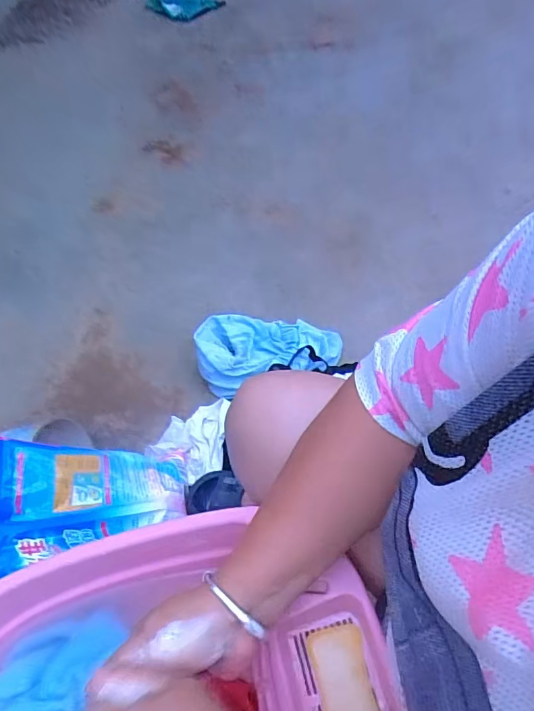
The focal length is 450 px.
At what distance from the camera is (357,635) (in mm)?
373

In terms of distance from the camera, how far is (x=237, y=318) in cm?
106.1

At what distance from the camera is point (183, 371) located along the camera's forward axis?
40.06 inches

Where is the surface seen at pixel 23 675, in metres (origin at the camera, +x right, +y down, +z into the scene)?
(-0.240, 0.317, 0.435)

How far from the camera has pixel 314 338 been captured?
1.028 m

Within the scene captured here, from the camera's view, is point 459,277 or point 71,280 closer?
point 459,277

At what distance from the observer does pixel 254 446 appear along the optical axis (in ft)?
1.427

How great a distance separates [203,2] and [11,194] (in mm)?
1506

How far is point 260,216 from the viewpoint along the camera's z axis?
4.746 ft

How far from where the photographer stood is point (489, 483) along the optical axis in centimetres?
22.2

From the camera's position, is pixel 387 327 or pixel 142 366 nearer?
pixel 142 366

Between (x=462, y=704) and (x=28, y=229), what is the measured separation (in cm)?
160.9

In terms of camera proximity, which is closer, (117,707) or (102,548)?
(117,707)

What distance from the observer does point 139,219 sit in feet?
4.732

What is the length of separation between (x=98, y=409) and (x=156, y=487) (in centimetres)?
33.0

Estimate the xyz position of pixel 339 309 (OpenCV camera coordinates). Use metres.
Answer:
(0.198, -0.122, 1.243)

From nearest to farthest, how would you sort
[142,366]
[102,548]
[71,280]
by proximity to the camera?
[102,548], [142,366], [71,280]

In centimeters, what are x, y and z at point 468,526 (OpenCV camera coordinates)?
(10.4, 8.8, 22.3)

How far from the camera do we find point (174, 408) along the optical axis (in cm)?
102.8

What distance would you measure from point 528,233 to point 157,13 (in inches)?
102.99

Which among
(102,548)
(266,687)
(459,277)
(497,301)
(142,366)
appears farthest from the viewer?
(459,277)

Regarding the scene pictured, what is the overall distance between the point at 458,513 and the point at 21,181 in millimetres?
1920

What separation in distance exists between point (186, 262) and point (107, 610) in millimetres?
1005
